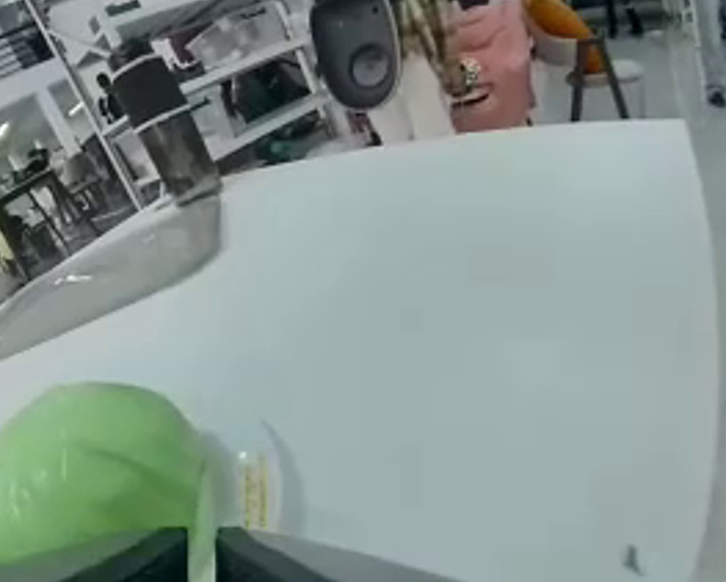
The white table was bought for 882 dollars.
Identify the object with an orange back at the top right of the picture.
It is a chair.
Calculate the distance from the spot at [86, 92] to the spot at [553, 484]. (in cm) Don't use digits.
two hundred sixty-five centimetres
Which of these is closer to the viewer: the point at [78, 475] or the spot at [553, 484]?
the point at [78, 475]
Could you work out the distance between the point at [78, 475] and the spot at [299, 439]? (in cm) Don't use digits.
nine centimetres
How far off is the spot at [299, 439] from whoever took this picture? (in cm) Don't use digits.
seventeen centimetres
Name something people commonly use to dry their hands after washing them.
A towel
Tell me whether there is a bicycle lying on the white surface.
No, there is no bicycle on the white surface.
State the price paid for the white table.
882 dollars
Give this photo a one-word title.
Tabletop
